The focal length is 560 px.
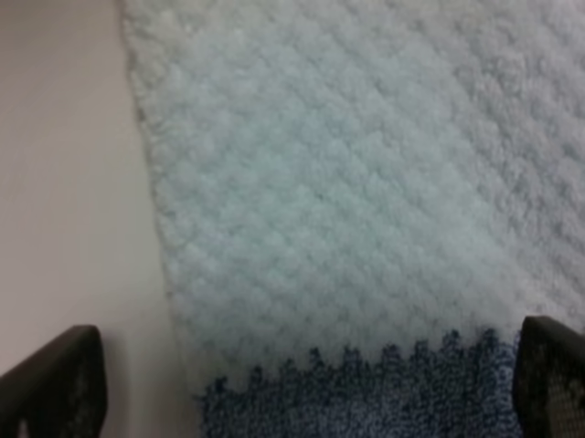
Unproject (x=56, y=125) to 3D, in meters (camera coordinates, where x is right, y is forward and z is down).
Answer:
(-0.051, 0.121, -0.020)

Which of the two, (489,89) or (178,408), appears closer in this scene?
(489,89)

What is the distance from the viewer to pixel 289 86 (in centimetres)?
11.4

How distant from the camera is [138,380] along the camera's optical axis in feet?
0.466

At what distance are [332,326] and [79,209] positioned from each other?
6.4 cm

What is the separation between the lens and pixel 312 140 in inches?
4.64

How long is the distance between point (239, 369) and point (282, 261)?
29mm

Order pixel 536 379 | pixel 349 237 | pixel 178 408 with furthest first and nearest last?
1. pixel 178 408
2. pixel 349 237
3. pixel 536 379

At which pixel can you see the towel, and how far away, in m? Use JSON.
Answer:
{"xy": [347, 202], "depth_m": 0.122}

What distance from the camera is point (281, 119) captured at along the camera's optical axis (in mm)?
116

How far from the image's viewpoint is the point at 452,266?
12.8 cm

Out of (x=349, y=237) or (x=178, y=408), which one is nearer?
(x=349, y=237)

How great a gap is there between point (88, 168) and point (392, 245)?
70 millimetres

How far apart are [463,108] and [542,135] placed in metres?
0.016

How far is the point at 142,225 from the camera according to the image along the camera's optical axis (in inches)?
5.10

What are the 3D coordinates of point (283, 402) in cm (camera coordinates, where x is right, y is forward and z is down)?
(-0.3, 13.5, 4.4)

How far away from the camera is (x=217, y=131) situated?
0.116 metres

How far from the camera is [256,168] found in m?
0.119
